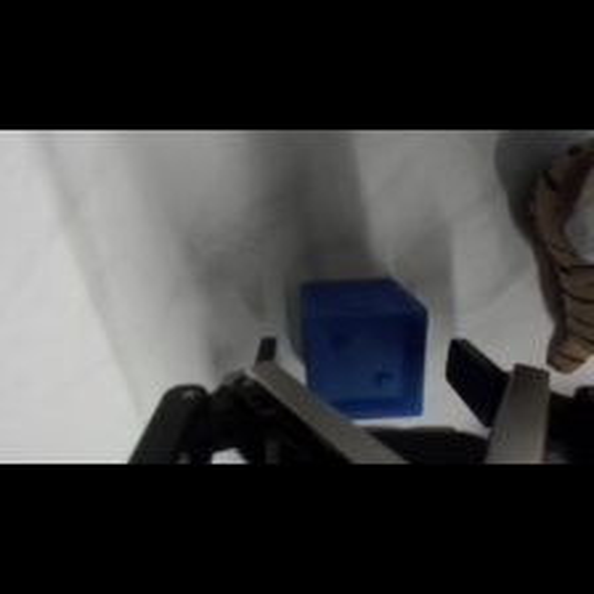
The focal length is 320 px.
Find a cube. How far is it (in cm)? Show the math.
Location: (361, 343)
Endpoints: (300, 348), (425, 348)
Size in the image = 425 - 300 = 125 px
Real size ≈ 5.8 cm
Depth = focal length * real size / size in the image = 320 * 5.8 / 125 = 14.8 cm
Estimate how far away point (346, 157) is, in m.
0.170
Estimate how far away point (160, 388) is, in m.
0.205
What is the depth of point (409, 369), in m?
0.151
